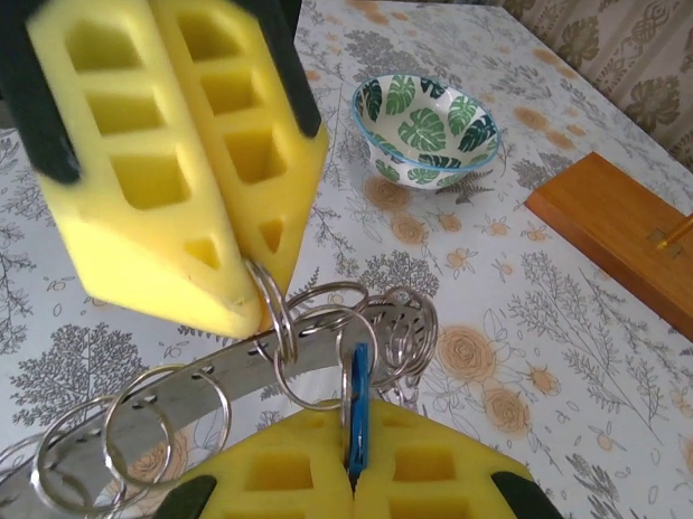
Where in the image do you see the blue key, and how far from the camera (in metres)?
(357,415), 0.075 metres

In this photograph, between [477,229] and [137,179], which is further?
[477,229]

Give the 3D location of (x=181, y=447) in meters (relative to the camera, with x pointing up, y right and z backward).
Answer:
(-0.095, -0.083, -0.219)

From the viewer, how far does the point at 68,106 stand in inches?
2.62

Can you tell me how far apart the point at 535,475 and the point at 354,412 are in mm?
223

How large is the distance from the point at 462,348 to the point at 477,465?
9.16 inches

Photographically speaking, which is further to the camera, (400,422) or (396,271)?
(396,271)

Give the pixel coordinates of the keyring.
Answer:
(226,381)

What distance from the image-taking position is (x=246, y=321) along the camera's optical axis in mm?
76

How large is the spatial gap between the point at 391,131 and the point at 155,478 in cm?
31.7

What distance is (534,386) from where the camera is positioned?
0.281 m

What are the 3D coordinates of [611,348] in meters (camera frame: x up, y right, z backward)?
(-0.065, 0.192, -0.314)

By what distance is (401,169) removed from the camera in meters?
0.324

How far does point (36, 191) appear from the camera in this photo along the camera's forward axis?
0.295m

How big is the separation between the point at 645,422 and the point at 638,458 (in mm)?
27

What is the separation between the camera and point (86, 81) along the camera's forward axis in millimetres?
68

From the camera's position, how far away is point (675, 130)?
513mm

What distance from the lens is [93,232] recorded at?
6.6 centimetres

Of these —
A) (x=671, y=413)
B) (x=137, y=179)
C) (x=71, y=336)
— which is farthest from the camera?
(x=671, y=413)
